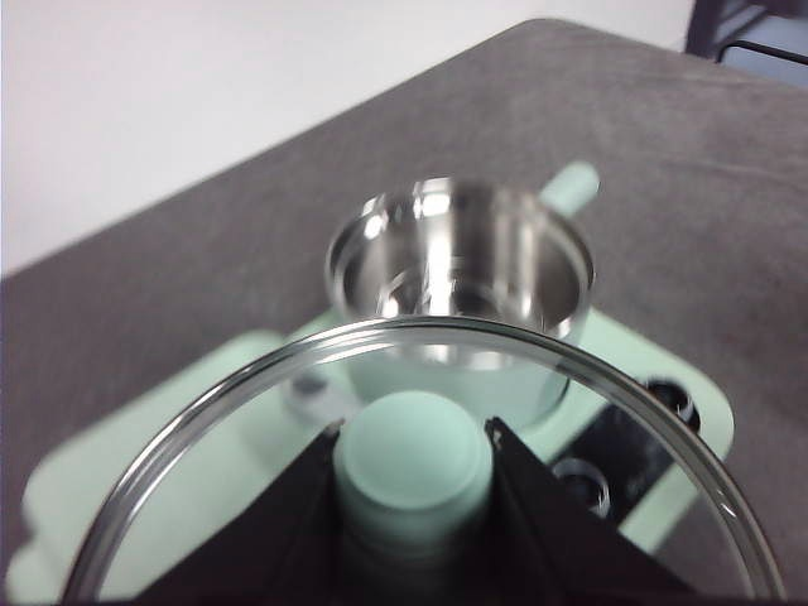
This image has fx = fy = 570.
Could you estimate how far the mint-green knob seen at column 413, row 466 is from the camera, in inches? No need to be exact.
4 inches

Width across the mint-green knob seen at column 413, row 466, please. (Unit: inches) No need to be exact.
1 inch

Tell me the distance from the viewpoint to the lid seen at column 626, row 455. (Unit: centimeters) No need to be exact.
33 centimeters

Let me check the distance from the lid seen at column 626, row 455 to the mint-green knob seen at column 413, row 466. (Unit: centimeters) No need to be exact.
28 centimeters

